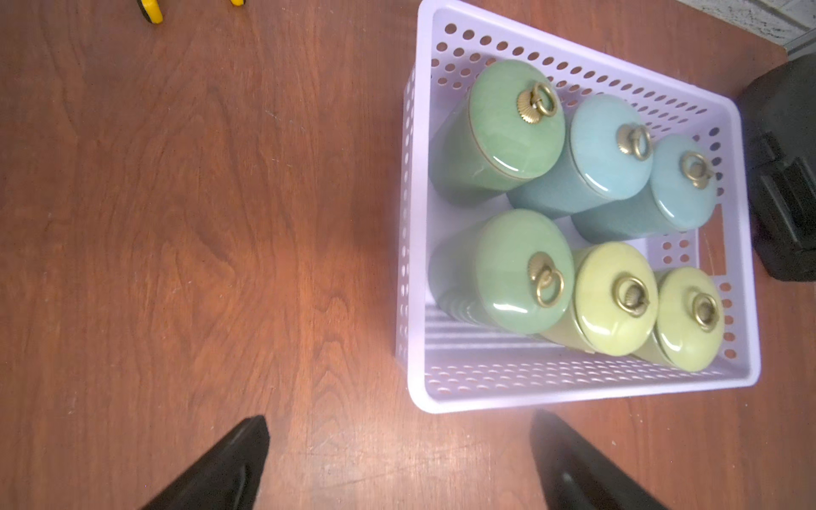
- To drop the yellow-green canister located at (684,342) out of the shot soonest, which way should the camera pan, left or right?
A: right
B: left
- B
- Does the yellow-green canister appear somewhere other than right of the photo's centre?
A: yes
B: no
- B
